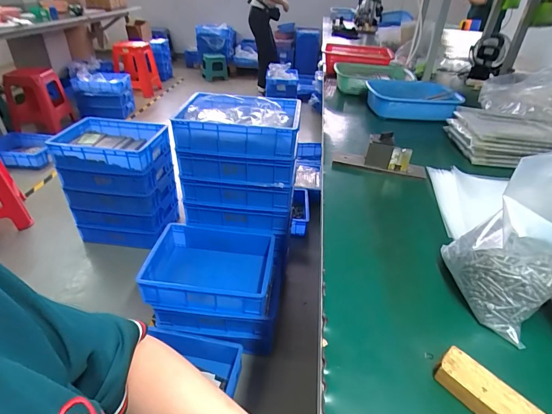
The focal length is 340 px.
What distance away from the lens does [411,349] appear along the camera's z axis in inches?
16.27

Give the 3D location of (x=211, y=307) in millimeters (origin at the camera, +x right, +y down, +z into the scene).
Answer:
(-204, 316, 1068)

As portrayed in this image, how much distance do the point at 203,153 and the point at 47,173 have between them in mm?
1435

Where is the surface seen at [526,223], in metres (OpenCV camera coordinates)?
(0.294, 0.019, 0.397)

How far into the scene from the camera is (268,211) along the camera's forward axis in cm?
121.0

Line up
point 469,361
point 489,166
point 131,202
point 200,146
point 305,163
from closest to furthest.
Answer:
1. point 469,361
2. point 489,166
3. point 200,146
4. point 131,202
5. point 305,163

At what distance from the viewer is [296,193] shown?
1841mm

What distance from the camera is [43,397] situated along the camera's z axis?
0.591 feet

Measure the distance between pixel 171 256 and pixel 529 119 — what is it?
1.202 meters

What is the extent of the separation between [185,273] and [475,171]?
1.016 meters

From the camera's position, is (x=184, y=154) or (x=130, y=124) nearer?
(x=184, y=154)

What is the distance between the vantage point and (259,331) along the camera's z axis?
1109 millimetres

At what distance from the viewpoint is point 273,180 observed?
1143 mm

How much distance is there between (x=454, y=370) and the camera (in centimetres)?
36.8

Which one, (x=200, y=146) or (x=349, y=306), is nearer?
(x=349, y=306)

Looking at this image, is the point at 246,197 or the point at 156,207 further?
the point at 156,207

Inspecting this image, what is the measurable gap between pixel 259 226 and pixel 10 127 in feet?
7.034

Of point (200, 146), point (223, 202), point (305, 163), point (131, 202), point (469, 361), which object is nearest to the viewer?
point (469, 361)

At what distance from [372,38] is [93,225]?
77.28 inches

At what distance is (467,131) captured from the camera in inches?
33.97

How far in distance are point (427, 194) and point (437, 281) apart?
0.791 feet

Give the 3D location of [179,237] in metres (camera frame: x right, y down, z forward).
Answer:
(-0.366, 0.116, 1.281)

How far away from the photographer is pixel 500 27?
4.299 ft
